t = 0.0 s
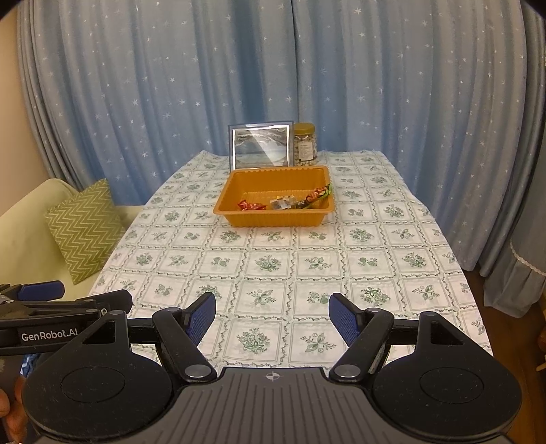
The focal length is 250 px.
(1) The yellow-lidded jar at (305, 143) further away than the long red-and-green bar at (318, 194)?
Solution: Yes
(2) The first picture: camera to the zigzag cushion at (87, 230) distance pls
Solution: Approximately 0.950 m
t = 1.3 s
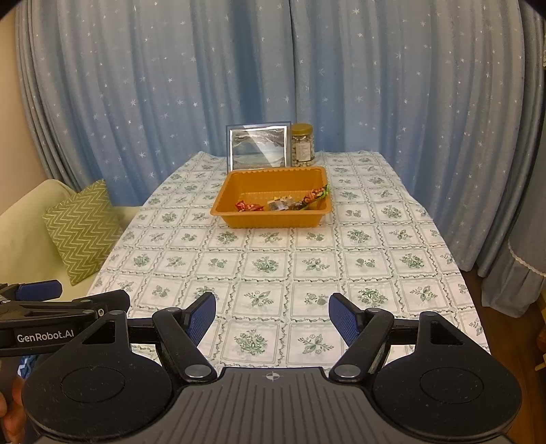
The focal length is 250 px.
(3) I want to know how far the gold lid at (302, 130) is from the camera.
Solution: Approximately 0.796 m
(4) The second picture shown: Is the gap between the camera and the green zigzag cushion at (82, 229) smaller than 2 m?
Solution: Yes
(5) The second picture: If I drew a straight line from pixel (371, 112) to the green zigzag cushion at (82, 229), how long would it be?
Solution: Approximately 1.339 m
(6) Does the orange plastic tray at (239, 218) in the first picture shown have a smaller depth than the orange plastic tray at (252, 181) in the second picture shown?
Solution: Yes
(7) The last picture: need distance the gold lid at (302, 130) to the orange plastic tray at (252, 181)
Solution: Approximately 0.264 m
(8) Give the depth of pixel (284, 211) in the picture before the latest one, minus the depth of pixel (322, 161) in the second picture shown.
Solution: -0.343 m
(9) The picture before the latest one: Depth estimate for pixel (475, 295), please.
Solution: Approximately 1.142 m
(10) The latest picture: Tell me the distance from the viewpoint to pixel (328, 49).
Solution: Approximately 0.766 m
